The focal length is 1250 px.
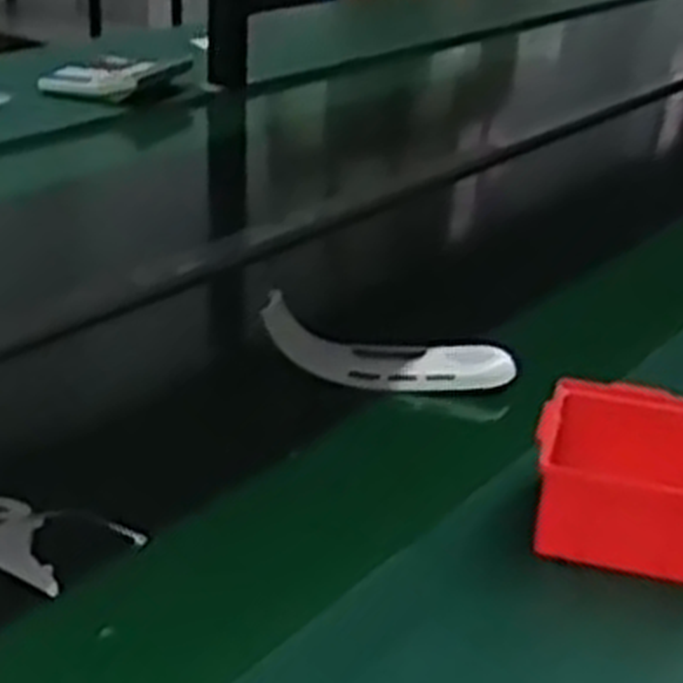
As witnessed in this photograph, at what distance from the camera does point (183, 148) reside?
1776 mm

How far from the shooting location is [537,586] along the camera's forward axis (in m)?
0.72

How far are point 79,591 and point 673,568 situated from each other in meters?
0.34

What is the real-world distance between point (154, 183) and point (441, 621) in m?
1.26

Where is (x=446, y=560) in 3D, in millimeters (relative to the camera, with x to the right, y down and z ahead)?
(60, 125, 714)

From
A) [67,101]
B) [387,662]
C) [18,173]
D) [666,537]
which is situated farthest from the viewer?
[18,173]

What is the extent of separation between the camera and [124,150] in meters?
1.75

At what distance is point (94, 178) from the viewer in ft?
6.21

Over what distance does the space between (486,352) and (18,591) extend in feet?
1.32

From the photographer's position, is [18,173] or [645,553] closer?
[645,553]

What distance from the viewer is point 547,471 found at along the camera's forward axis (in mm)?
724

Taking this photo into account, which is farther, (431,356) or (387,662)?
(431,356)

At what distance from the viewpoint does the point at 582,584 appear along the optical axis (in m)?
0.73

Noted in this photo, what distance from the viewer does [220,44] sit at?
1676 mm

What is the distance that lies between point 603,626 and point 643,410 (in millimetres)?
152

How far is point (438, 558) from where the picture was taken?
0.71m

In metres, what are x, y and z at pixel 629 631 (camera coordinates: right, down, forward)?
(0.162, 0.163, 0.699)

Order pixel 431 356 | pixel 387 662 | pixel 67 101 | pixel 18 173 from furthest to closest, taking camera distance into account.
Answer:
pixel 18 173
pixel 67 101
pixel 431 356
pixel 387 662

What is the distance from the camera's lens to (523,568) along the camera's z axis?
0.73 meters

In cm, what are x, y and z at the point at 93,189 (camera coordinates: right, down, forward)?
(-37.8, -23.2, 192.9)

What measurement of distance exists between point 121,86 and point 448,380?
84.0 centimetres

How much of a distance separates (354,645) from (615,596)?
17.0cm
